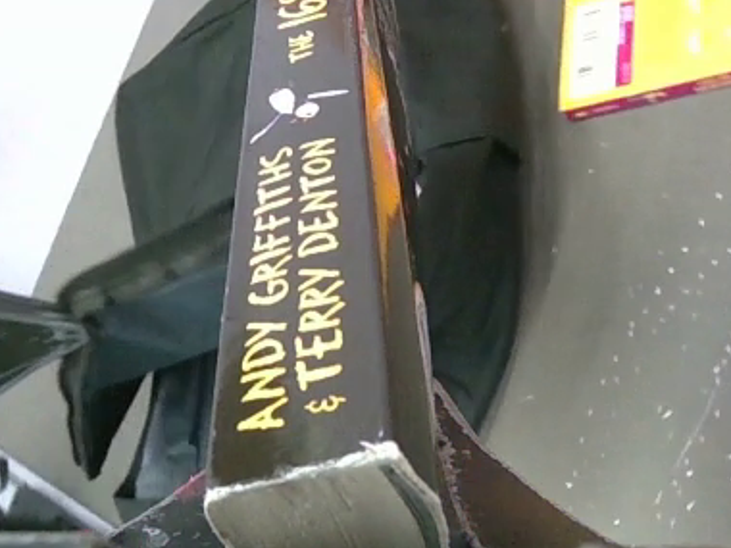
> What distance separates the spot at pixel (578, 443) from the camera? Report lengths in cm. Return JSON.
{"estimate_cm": 36.0}
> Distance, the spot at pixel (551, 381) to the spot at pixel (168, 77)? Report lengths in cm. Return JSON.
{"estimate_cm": 39.0}
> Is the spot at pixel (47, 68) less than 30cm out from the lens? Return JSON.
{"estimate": false}
